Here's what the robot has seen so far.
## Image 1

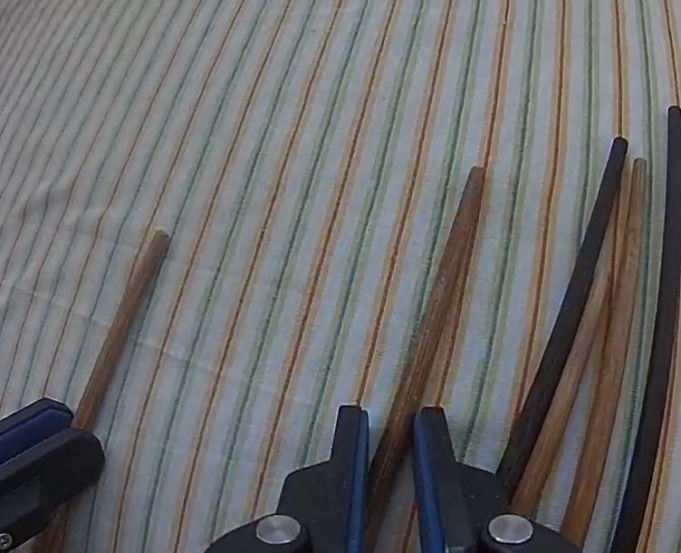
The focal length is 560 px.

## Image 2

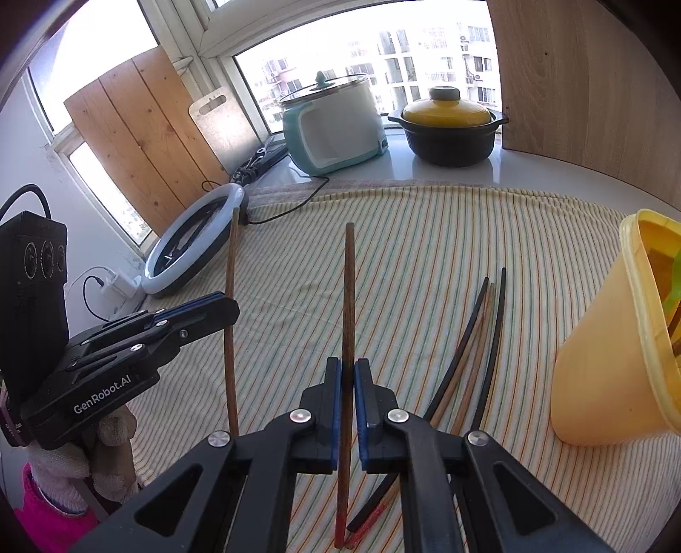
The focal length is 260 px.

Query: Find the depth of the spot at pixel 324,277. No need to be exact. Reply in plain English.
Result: The z-distance from the camera to the spot at pixel 324,277 is 0.28 m.
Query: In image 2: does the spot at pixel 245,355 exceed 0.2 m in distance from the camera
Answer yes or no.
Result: Yes.
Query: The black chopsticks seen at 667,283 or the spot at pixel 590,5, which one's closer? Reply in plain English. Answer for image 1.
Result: Comparing the spot at pixel 590,5 with the black chopsticks seen at 667,283, the nearer to the camera is the black chopsticks seen at 667,283.
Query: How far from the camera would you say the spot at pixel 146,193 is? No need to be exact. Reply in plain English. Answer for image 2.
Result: The picture puts the spot at pixel 146,193 at a depth of 0.39 m.
